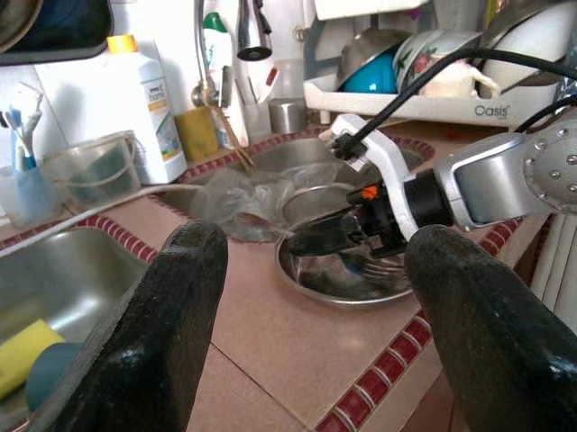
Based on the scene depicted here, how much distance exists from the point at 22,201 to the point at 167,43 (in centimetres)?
34.8

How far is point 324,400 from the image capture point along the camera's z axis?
0.223m

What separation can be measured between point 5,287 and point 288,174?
1.647 ft

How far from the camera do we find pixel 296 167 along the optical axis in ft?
2.539

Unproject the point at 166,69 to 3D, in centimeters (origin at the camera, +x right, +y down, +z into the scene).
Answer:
(-22.4, -25.6, 64.4)

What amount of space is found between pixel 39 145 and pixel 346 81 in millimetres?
596

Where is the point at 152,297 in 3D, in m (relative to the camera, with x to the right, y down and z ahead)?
(-0.025, 0.015, 0.066)

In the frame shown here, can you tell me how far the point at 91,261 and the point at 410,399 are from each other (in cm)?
45.3

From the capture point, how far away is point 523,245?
423mm

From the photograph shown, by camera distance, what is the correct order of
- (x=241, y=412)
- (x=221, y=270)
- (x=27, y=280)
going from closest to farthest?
(x=221, y=270) → (x=241, y=412) → (x=27, y=280)

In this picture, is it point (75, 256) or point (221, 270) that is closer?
point (221, 270)

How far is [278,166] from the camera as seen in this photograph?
2.505 feet

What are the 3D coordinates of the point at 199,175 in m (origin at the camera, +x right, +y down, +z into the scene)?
(-0.163, -0.066, 0.640)

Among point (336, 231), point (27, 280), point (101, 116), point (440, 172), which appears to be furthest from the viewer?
point (101, 116)

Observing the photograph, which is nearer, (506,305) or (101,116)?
(506,305)

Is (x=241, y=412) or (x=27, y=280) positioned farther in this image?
(x=27, y=280)

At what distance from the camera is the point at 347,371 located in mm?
238

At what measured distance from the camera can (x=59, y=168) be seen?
0.483 meters

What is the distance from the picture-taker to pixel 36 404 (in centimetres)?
37.9

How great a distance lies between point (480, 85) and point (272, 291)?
1.692ft

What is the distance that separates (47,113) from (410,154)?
1.938ft

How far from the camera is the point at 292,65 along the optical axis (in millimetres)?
787

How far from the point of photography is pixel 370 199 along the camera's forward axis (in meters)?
0.282
